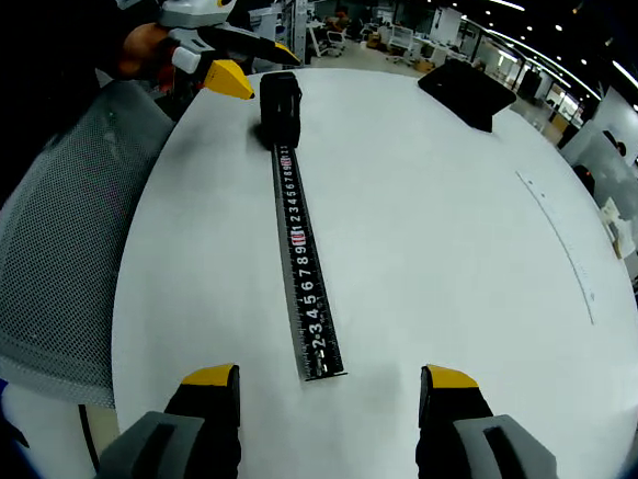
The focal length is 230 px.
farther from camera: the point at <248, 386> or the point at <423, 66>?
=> The point at <423, 66>.
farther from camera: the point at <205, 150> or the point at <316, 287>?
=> The point at <205, 150>.
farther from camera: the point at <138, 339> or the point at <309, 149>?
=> The point at <309, 149>.
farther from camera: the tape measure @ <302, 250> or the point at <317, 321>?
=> The tape measure @ <302, 250>.
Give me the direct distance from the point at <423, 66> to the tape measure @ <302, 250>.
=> 420.7 centimetres.
